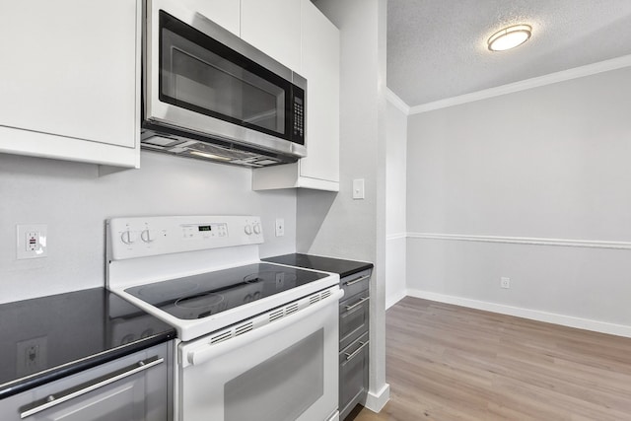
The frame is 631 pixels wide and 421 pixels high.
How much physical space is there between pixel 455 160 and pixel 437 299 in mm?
1736

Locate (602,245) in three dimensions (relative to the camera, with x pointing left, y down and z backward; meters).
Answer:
(-2.70, 0.33, -2.69)

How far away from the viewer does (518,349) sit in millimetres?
2395

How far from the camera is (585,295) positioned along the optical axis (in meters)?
2.78

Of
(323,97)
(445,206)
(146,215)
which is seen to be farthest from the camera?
(445,206)

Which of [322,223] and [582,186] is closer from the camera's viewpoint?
[322,223]

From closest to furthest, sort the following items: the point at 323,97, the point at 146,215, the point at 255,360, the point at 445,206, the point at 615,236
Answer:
the point at 255,360 < the point at 146,215 < the point at 323,97 < the point at 615,236 < the point at 445,206

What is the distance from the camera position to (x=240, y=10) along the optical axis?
1247mm

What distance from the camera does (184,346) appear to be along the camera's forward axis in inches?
30.1

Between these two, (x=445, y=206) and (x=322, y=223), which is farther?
(x=445, y=206)

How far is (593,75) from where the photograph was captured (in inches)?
108

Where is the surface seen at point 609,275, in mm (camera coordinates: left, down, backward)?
(-2750, 608, -2676)

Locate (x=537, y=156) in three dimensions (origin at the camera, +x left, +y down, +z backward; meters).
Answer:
(-2.33, -0.57, -3.00)

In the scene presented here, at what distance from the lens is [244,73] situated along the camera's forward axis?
123 centimetres

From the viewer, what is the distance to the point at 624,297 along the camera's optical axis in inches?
103

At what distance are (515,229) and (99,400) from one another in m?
3.64

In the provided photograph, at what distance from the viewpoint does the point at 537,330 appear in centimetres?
275

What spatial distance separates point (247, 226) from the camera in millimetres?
1635

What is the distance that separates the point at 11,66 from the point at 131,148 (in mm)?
317

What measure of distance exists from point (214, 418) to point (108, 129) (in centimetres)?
93

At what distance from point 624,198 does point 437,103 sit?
6.68ft

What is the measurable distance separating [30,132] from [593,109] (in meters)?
4.03

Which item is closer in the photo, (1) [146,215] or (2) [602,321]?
(1) [146,215]
